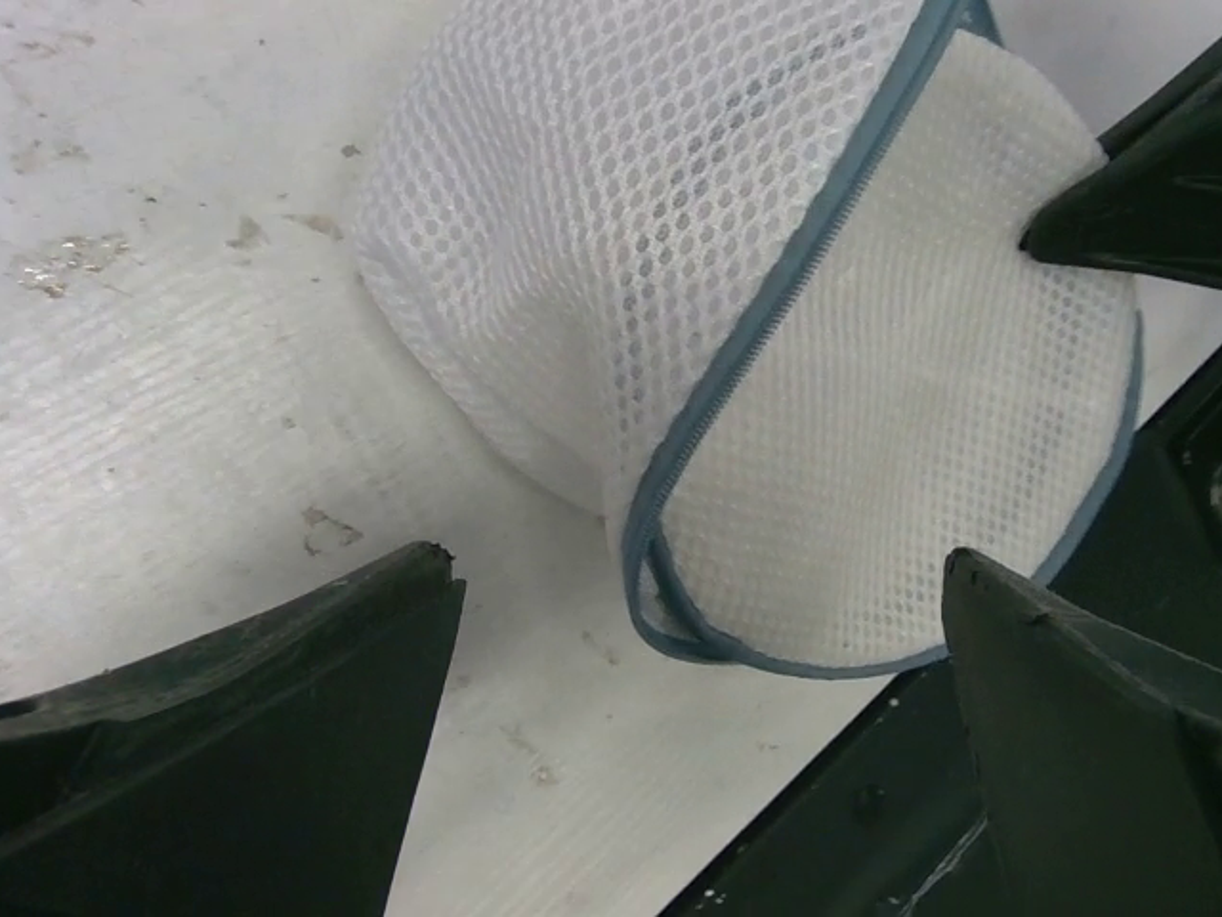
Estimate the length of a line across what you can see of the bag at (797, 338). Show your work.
Real size ~ 19.9 cm
Edges: (401, 338), (1137, 338)
Size in the image = 1137 - 401 = 736 px
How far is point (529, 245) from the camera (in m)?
0.168
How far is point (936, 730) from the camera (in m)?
0.294
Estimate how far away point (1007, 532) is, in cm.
23.6
